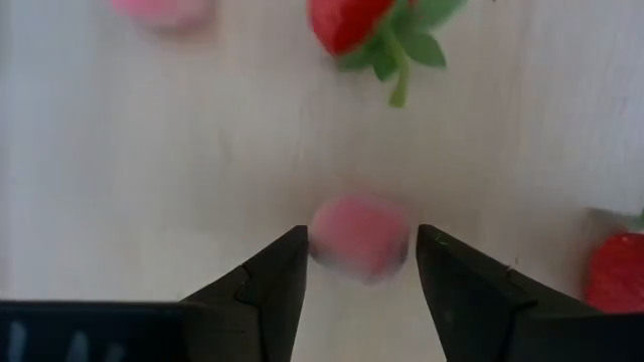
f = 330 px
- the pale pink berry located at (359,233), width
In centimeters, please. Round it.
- 3 cm.
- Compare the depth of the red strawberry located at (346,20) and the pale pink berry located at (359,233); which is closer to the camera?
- The red strawberry.
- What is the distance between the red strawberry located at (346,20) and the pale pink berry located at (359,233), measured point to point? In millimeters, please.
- 64 mm.
